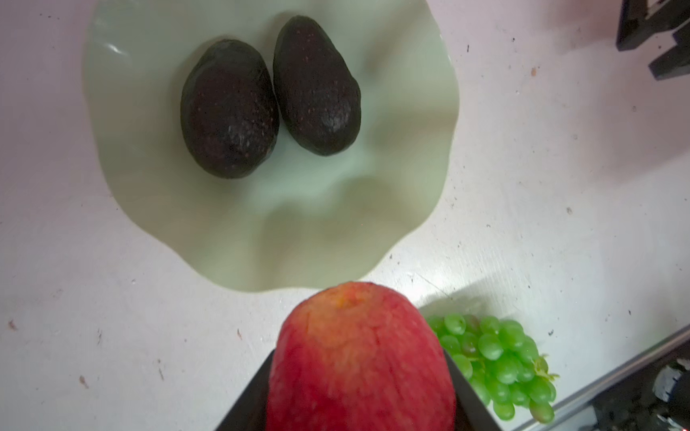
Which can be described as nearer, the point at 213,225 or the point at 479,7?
the point at 213,225

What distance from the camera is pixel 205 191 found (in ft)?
0.633

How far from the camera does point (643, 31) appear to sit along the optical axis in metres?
0.186

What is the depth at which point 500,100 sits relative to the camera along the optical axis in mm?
253

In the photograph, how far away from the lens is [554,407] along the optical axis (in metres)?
0.288

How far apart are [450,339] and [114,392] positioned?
27.8cm

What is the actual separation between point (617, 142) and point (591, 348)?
8.22 inches

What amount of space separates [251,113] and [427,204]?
131mm

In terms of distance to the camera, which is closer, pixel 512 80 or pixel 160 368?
pixel 160 368

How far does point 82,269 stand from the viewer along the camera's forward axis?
0.691 feet

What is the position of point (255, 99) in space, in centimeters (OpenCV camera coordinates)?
(-5.7, -6.9, 17.2)

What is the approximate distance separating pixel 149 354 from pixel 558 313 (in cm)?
38.8

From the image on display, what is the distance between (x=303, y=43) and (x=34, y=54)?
7.75 inches

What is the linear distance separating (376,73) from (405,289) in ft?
0.582

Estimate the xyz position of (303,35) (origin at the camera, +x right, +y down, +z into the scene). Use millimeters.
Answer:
(-27, -111, 177)

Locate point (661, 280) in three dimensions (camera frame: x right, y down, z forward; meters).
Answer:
(0.359, 0.069, 0.297)

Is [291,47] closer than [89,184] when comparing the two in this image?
Yes

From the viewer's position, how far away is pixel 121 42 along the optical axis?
0.159m

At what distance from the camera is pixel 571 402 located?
0.953ft

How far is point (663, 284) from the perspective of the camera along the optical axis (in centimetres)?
29.8

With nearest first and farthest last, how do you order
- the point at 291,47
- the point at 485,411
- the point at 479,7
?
the point at 485,411
the point at 291,47
the point at 479,7

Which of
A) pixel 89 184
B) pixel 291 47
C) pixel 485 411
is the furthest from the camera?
pixel 89 184

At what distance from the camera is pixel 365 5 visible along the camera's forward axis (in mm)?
187
